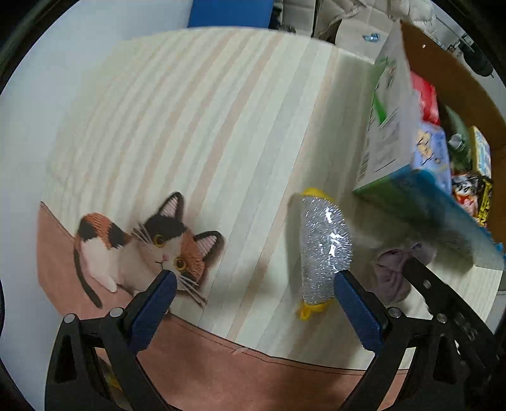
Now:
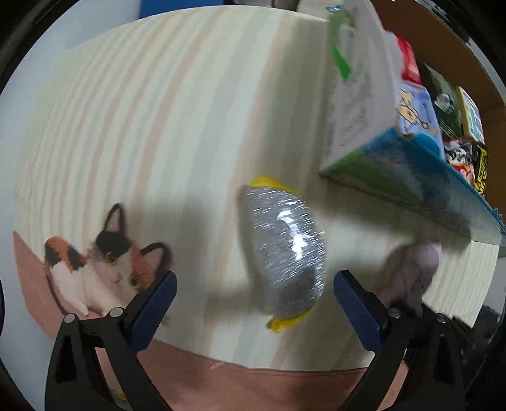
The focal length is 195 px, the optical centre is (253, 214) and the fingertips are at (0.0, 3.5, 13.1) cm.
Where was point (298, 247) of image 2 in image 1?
[333, 245]
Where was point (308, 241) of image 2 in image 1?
[341, 241]
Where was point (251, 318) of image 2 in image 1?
[283, 306]
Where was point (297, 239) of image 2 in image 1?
[334, 239]
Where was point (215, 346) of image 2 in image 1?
[244, 331]
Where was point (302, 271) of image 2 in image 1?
[334, 265]
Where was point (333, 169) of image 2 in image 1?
[364, 190]
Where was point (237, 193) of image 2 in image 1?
[288, 199]
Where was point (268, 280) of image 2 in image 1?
[307, 269]
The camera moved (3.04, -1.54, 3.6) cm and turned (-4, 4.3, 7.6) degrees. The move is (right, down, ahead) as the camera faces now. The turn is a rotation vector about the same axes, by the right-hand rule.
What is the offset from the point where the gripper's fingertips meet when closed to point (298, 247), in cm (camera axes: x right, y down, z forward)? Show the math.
Same point in image 1: (333, 245)
Lens distortion: small
Corrected for the turn = (333, 245) rotated by (4, -4.3, -7.6) degrees = (318, 221)
Parallax in y = 221 − 247 = -26 px
Pixels from centre = 221 − 214 = 7 px
Depth = (focal length × move down − pixels from centre × move ahead) / parallax = (195 × (-1.54) − 7 × 3.6) / (-26) = (-300.3 − 25.2) / (-26) = -325.5 / (-26) = 12.5 cm
Right of the camera = (x − centre x) × depth / focal length = (298 − 253) × 12.5 / 195 = 2.9 cm
Down from the camera = (y − centre y) × depth / focal length = (247 − 214) × 12.5 / 195 = 2.1 cm
Offset = (right, down, depth) − fingertips = (2.9, 2.1, 12.5) − (0.0, 3.5, 13.1) = (2.9, -1.4, -0.6) cm
Between the fingers? maybe
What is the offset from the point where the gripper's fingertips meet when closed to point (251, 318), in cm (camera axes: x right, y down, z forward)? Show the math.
Same point in image 1: (283, 306)
Lens distortion: too large to triangulate
Depth by eye ≈ 16.1 cm
Right of the camera ≈ -0.2 cm
Down from the camera ≈ 9.6 cm
Offset = (right, down, depth) − fingertips = (-0.2, 9.6, 16.1) − (0.0, 3.5, 13.1) = (-0.2, 6.1, 3.0) cm
Between the fingers? no
